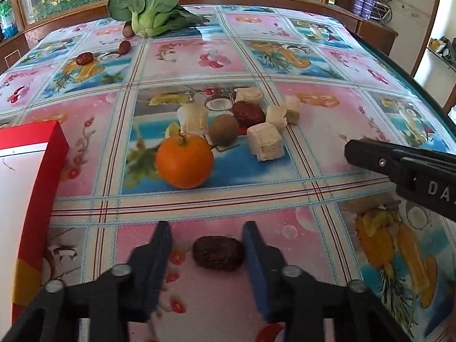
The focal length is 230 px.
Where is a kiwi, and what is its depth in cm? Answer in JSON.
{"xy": [223, 129], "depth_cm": 16.2}
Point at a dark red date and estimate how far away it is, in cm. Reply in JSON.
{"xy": [218, 254], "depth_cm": 11.0}
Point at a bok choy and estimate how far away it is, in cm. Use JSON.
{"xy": [148, 10], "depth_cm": 29.6}
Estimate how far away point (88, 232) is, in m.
0.13
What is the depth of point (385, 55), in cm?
35.5
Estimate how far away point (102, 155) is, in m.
0.17
